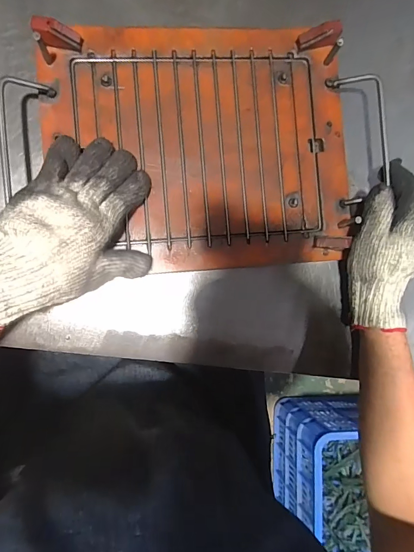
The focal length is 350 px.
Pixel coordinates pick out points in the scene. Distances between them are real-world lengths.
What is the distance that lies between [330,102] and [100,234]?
11.11 inches

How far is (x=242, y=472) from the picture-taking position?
0.305 m

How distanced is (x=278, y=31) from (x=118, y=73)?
6.82 inches

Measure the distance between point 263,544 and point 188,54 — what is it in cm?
42.5

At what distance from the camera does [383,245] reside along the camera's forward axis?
0.325 metres

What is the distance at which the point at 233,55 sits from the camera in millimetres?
367

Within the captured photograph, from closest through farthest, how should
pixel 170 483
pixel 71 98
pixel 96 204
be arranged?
pixel 170 483 < pixel 96 204 < pixel 71 98

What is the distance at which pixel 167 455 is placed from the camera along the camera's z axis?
0.288 metres

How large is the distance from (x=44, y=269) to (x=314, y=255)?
25.7 centimetres

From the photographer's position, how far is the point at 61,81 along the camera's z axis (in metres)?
0.345

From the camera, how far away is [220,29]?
0.366m

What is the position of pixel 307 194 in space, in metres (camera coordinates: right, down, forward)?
(0.106, -0.086, 0.374)

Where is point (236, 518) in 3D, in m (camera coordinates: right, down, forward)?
(0.020, 0.164, 0.240)

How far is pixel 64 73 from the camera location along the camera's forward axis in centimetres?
34.5

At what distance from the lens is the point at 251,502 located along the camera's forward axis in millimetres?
263

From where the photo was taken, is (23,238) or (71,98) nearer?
(23,238)

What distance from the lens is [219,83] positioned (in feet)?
1.195

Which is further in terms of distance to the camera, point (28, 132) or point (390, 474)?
point (28, 132)

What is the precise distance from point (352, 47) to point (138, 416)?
476 millimetres

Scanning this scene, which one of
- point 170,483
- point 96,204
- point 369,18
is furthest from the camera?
point 369,18

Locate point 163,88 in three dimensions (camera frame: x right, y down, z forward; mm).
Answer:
(-44, -189, 357)

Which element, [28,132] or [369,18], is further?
[369,18]

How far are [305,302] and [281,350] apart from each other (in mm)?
58
